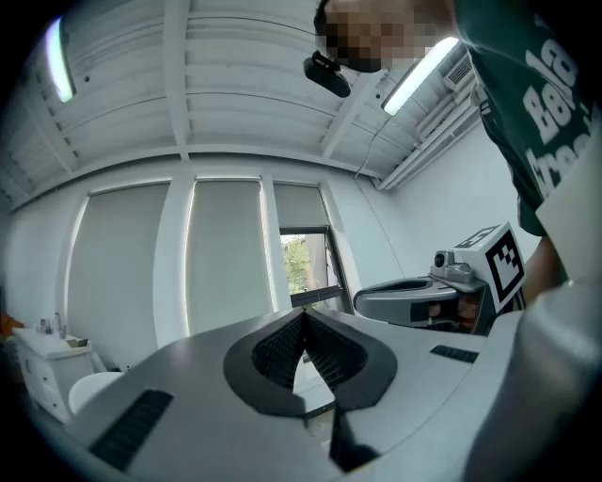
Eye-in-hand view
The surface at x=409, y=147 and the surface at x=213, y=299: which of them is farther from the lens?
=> The surface at x=409, y=147.
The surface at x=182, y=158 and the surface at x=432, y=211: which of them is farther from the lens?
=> The surface at x=432, y=211.
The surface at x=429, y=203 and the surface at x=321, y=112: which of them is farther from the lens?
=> The surface at x=429, y=203.
